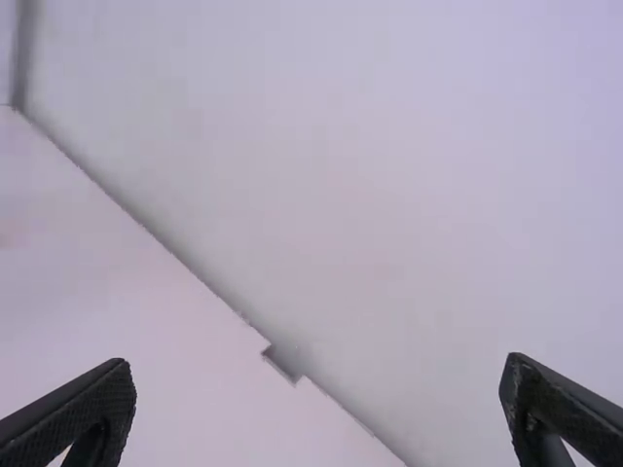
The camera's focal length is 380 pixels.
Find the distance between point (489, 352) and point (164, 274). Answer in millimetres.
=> 462
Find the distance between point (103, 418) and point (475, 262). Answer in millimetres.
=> 419
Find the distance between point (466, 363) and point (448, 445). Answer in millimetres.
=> 124
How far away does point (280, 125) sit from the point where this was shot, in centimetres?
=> 51.4
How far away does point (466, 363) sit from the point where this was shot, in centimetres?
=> 46.1
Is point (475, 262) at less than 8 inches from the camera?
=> Nope.
